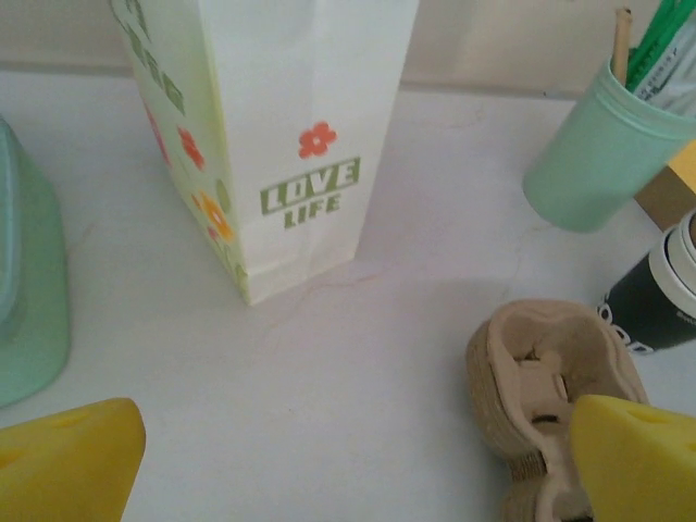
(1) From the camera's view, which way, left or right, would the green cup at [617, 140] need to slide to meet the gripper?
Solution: left
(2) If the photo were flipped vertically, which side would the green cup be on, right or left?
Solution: right
